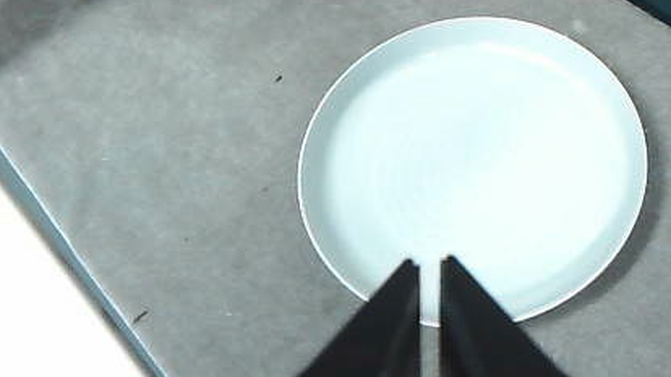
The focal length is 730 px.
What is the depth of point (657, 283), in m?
0.36
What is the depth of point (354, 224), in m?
0.39
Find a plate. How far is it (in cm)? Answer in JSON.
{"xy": [480, 141], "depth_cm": 40.9}
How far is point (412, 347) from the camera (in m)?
0.10
